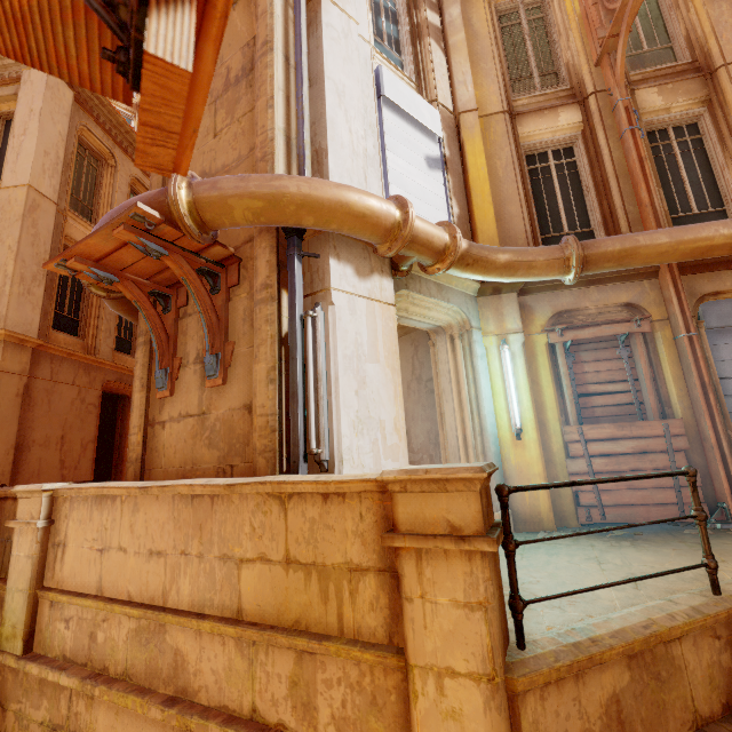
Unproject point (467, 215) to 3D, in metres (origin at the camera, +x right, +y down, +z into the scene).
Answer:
(1.92, -2.85, 6.94)

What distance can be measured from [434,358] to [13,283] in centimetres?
1005

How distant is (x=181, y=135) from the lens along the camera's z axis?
2.21ft

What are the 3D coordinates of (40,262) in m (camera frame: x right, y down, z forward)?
(-8.40, -2.67, 9.45)

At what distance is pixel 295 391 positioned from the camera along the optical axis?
3.72m

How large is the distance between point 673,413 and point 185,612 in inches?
280

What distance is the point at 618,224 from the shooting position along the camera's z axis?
21.9ft

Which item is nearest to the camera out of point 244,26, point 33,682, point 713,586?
point 713,586

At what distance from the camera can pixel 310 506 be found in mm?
2980

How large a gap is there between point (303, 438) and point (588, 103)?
28.3 feet

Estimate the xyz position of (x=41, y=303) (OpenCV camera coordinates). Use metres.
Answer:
(-8.32, -1.60, 9.39)

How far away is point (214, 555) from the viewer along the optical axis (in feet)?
10.9

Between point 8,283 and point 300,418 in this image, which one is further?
point 8,283

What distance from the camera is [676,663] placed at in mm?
2555

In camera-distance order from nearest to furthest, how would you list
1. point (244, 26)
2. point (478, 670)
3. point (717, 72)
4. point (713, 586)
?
1. point (478, 670)
2. point (713, 586)
3. point (244, 26)
4. point (717, 72)

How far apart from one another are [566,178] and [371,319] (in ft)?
19.6

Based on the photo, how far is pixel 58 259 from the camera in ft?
14.0

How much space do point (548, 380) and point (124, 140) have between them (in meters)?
16.0

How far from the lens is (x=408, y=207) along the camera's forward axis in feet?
13.9

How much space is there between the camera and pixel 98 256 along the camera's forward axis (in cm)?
426

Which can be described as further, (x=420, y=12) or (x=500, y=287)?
(x=420, y=12)

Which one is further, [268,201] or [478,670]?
[268,201]

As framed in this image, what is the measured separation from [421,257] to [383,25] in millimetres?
5959
